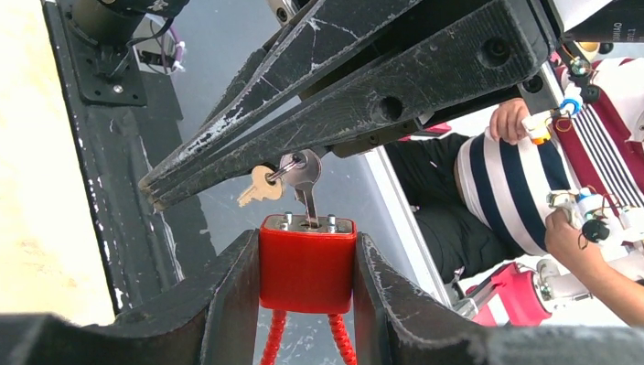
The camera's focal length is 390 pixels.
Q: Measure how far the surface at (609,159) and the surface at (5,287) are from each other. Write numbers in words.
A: thirty-nine inches
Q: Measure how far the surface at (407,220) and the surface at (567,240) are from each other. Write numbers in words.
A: fourteen inches
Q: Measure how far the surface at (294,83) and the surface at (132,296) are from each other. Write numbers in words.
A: thirteen inches
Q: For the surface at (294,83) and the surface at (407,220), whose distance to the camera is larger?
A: the surface at (407,220)
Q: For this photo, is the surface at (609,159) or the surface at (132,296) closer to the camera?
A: the surface at (132,296)
